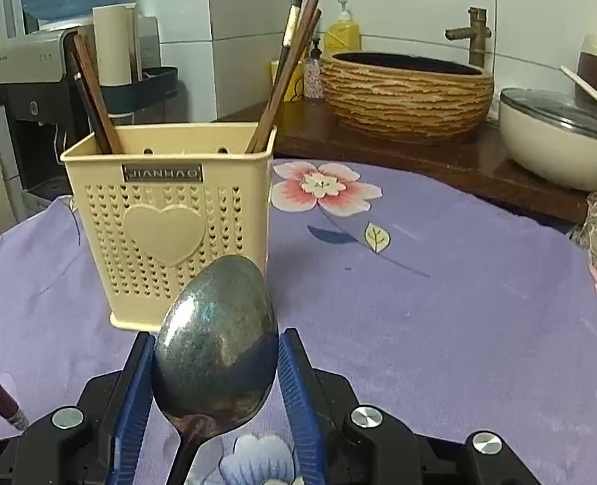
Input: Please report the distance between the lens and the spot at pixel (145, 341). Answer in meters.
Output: 0.109 meters
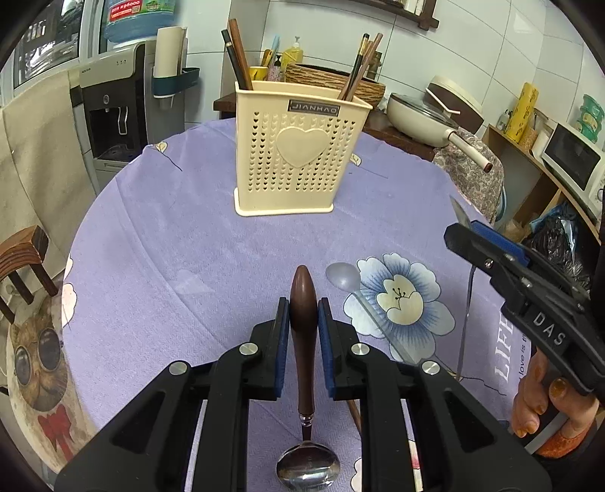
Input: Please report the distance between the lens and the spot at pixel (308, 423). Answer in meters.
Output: 0.131 meters
